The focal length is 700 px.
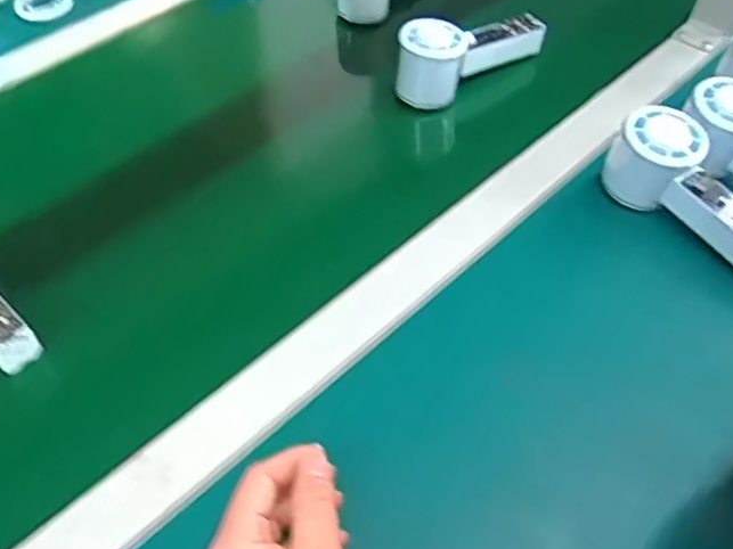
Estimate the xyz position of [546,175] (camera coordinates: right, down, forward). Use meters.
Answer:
(0.148, -0.082, 0.579)

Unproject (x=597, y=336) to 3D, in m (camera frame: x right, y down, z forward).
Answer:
(0.160, 0.042, 0.496)

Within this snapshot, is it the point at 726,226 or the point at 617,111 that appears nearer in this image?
the point at 726,226

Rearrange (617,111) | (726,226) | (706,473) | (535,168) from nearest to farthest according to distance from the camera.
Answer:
(706,473), (726,226), (535,168), (617,111)

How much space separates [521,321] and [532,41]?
0.30 m

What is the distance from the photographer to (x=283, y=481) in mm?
351

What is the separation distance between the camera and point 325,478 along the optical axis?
347 millimetres

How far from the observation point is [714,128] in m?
0.53

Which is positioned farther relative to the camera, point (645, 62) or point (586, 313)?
point (645, 62)

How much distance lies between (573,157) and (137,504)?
435 millimetres

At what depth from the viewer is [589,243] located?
1.744 ft

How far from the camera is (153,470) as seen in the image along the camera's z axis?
0.41 meters

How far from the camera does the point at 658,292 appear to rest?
51.6cm

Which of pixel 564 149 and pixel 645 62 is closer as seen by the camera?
pixel 564 149

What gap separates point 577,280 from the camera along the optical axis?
20.44 inches

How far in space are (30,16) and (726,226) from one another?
675mm

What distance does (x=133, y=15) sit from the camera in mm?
706

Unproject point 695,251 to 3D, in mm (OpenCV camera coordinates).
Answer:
(241, -18, 526)

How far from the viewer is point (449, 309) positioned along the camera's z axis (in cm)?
49.2

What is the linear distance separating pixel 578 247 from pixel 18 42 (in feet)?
1.93

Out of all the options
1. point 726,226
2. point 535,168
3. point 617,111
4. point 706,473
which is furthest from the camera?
point 617,111

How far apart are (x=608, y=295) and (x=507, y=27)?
282 mm

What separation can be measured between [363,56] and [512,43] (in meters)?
0.18
